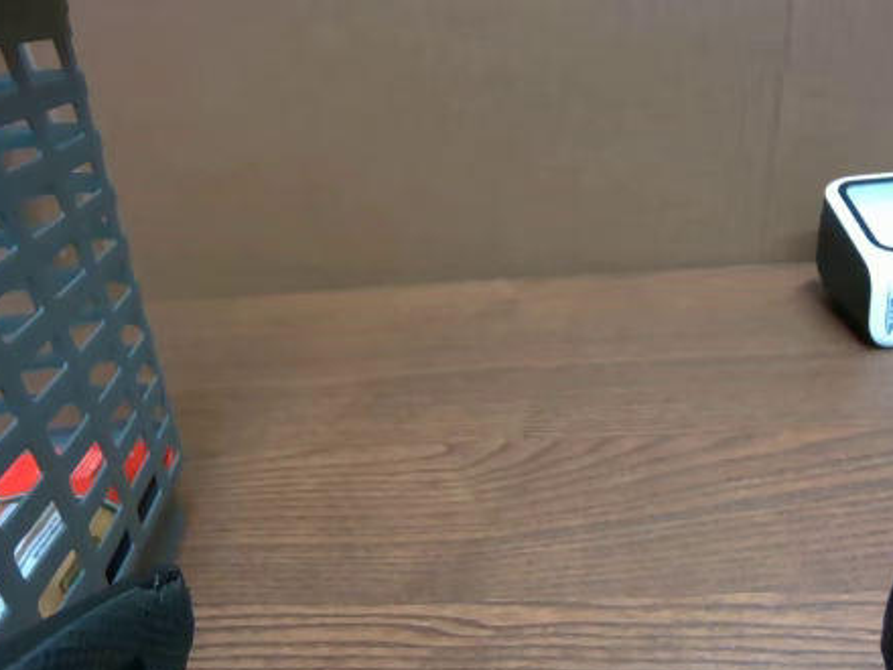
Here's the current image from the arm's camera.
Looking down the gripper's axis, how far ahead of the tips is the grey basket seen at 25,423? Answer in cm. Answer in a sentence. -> The forward distance from the fingertips along the gripper's axis to the grey basket seen at 25,423 is 10.8 cm.
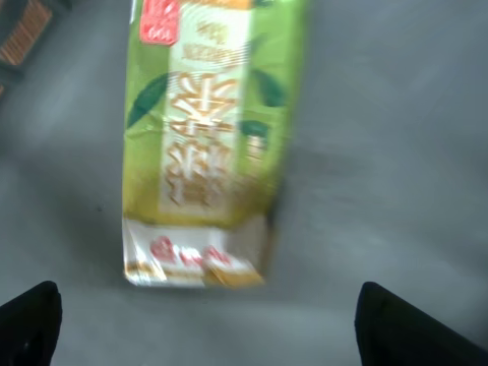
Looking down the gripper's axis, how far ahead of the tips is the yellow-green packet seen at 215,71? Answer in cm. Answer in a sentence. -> The forward distance from the fingertips along the gripper's axis to the yellow-green packet seen at 215,71 is 4.4 cm.
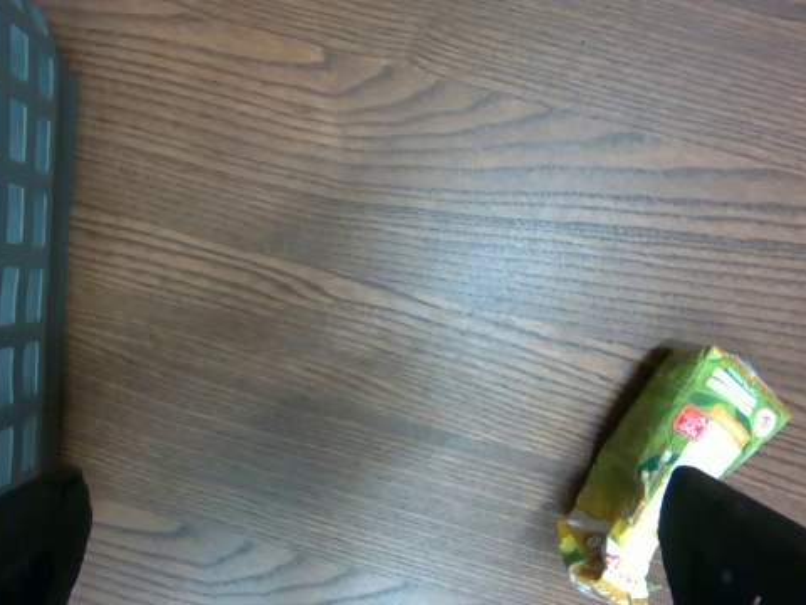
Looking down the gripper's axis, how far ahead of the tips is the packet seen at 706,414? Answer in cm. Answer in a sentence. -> The forward distance from the fingertips along the gripper's axis to the packet seen at 706,414 is 14.3 cm.
